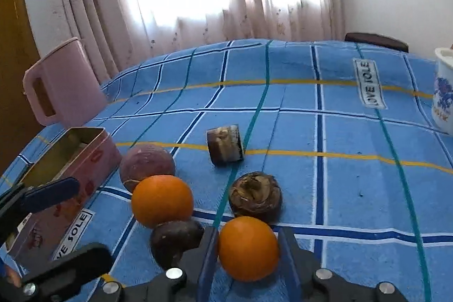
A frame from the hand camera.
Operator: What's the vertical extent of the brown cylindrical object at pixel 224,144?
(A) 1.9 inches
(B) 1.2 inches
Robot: B
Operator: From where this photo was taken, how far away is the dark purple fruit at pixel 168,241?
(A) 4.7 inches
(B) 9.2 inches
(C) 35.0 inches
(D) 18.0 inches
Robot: A
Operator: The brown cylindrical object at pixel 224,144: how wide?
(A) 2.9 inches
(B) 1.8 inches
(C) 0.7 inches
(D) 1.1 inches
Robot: D
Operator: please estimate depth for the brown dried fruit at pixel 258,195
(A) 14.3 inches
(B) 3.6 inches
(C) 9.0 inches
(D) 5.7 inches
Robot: D
